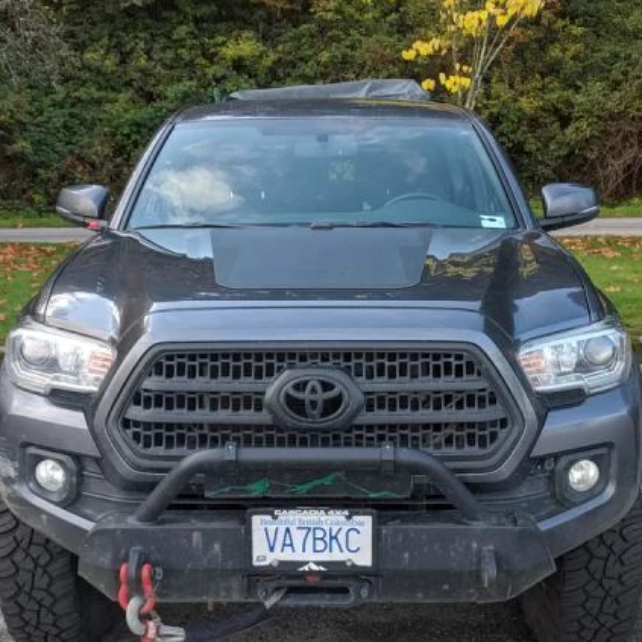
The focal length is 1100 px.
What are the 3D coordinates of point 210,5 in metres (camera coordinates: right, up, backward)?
(-2.38, 6.77, -23.81)

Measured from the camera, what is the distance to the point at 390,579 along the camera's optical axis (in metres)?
2.94

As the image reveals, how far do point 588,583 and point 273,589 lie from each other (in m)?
1.03

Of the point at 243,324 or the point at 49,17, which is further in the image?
the point at 49,17

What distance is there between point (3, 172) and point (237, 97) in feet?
52.1

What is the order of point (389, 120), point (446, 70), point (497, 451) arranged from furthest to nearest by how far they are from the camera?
point (446, 70), point (389, 120), point (497, 451)

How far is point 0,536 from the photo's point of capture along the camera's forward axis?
3435 mm

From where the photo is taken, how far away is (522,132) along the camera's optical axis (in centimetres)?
2209

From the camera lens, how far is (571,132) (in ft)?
69.8

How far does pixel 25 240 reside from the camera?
48.9 feet

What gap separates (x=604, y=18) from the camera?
971 inches

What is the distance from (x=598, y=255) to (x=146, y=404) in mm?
9915

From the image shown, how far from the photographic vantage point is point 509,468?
9.69 ft

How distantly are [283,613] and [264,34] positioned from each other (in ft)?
71.7

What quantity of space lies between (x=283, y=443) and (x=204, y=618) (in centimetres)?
120

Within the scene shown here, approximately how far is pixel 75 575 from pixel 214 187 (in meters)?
1.68

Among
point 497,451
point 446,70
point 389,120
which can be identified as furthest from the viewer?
point 446,70

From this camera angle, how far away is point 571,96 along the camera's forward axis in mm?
22198

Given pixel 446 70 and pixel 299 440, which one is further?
pixel 446 70

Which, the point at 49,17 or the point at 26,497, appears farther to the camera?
the point at 49,17

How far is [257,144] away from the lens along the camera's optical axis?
4.60 metres

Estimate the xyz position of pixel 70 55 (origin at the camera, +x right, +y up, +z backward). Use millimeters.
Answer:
(-5112, 5416, -22617)

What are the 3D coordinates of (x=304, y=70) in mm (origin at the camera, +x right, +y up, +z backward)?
(-348, 5206, -23064)
